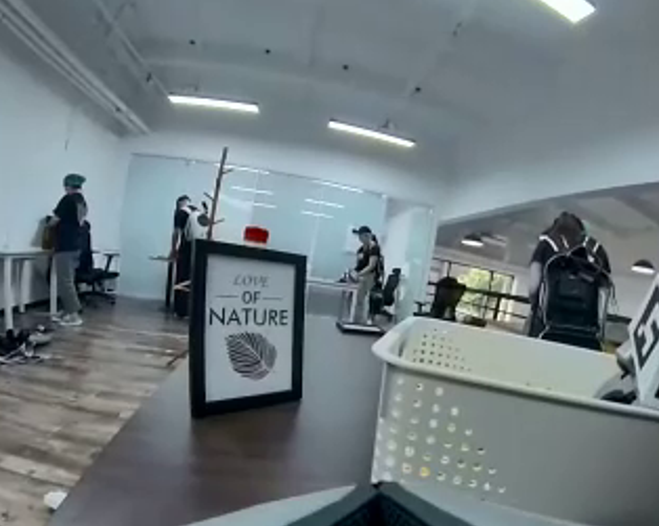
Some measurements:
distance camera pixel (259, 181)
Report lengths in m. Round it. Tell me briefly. About 5.1m from the camera.
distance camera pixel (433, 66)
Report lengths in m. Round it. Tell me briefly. About 3.6m from the camera.
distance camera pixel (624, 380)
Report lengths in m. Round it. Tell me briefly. About 0.2m from the camera.
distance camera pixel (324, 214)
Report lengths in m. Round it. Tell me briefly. About 5.1m from the camera.
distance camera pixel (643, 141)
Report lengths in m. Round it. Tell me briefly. About 2.0m from the camera.
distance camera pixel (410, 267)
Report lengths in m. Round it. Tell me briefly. About 5.1m from the camera.
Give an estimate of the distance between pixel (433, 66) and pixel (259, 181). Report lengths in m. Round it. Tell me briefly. About 3.0m.
